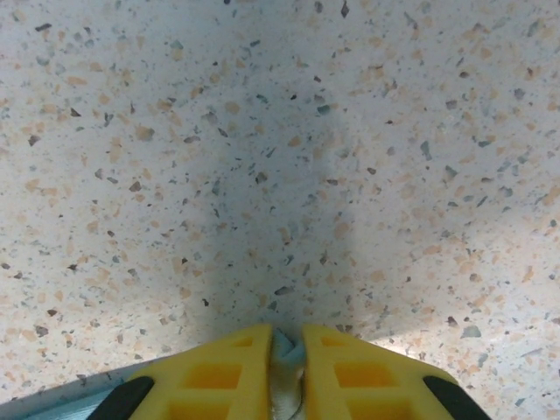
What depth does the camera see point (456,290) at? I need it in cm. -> About 9.2 cm.
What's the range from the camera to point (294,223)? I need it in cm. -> Maybe 8.7 cm.
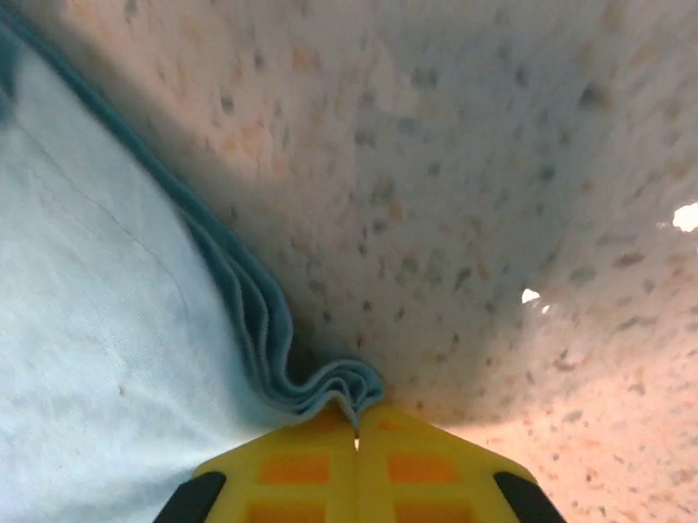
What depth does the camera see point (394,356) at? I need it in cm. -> About 8.3 cm.
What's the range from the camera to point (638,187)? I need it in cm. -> Maybe 5.6 cm.
